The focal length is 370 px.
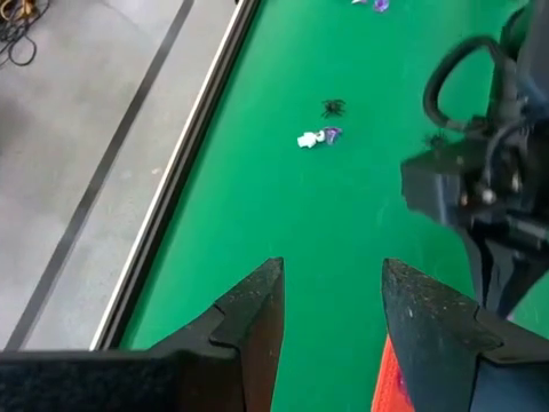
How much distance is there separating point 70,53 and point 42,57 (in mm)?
194

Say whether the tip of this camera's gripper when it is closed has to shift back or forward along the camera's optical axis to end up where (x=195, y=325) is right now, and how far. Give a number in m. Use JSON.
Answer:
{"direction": "back", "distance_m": 0.041}

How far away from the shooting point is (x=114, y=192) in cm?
167.7

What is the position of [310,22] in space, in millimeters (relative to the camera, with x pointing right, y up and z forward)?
(56, 281, 565)

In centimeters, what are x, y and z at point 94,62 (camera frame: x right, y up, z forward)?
(-96.7, 77.4, 206.3)

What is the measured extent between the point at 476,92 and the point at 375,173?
16.1 cm

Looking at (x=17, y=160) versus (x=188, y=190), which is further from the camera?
(x=17, y=160)

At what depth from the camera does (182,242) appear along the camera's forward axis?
0.492 meters

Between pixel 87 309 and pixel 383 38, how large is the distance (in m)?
1.477

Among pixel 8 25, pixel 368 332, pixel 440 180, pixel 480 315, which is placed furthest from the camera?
pixel 8 25

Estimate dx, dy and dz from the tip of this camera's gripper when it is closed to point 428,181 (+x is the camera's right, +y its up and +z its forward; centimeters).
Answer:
(7.0, 3.4, 9.7)

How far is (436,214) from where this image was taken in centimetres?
20.5

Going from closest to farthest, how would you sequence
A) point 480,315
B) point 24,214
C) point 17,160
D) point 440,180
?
point 480,315, point 440,180, point 24,214, point 17,160

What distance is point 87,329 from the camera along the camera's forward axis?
1467mm

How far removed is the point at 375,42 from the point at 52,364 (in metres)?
0.560

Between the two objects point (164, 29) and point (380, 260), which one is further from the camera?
point (164, 29)

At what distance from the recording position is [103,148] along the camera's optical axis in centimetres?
180.6

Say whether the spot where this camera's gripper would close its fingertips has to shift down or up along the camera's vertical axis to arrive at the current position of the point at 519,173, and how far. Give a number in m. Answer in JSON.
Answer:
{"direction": "up", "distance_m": 0.039}

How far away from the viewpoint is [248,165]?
0.504 m

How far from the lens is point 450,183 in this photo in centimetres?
19.2

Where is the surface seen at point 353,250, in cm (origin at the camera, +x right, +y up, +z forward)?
(9.1, -5.0, 41.7)

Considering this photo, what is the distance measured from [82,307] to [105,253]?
22.4cm

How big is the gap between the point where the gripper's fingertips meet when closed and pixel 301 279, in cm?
32.3

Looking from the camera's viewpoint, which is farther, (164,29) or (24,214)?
(164,29)

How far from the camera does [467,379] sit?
6.0 centimetres

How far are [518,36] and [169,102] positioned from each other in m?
1.733

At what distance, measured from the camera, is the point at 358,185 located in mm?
444
